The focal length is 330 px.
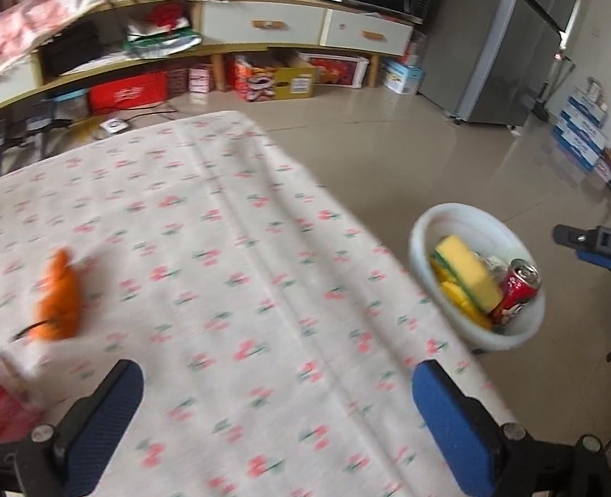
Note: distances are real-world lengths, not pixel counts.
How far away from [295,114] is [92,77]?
717 mm

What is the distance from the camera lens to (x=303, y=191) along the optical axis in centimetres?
31.8

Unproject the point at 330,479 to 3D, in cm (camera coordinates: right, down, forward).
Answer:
(1.7, 13.2, 15.5)

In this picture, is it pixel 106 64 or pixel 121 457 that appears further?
pixel 106 64

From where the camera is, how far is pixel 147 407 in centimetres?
16.1

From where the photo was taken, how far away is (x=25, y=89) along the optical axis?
2.058ft

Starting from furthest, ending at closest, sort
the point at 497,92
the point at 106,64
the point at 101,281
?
the point at 497,92
the point at 106,64
the point at 101,281

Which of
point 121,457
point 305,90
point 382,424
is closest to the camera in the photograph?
point 121,457

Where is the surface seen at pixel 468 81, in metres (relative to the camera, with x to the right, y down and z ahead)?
(0.775, -0.788, 1.249)

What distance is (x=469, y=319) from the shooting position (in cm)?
28.8

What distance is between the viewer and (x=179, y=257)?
0.234 m

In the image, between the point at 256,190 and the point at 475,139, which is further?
the point at 475,139

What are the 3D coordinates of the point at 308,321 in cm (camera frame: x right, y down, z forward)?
(0.2, 5.0, 22.1)

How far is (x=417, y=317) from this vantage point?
0.814 ft

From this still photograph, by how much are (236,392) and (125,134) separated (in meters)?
0.311

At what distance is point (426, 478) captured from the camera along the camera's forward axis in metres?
0.161

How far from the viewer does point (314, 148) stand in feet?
3.122

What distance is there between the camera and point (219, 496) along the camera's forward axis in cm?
13.7

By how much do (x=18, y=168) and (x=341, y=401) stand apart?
107.1 cm

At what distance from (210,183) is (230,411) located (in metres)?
0.202

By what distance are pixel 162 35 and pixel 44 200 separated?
87.0 cm

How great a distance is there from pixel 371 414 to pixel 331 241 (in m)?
0.148
